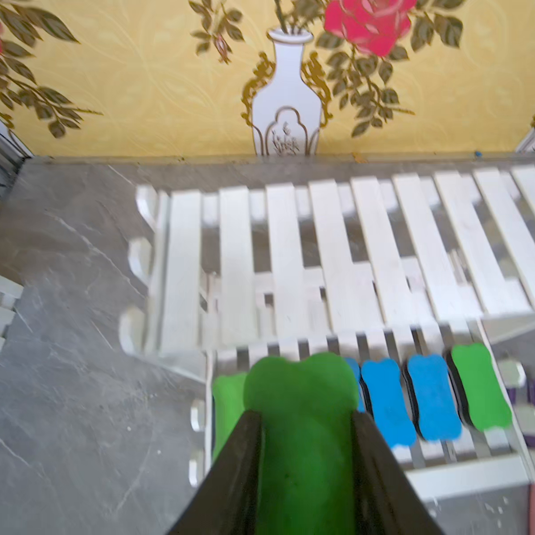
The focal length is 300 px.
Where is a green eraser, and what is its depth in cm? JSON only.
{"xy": [490, 413], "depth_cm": 27.2}
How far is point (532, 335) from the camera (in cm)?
46.2
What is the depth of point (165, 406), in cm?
40.2
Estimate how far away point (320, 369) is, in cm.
9.7
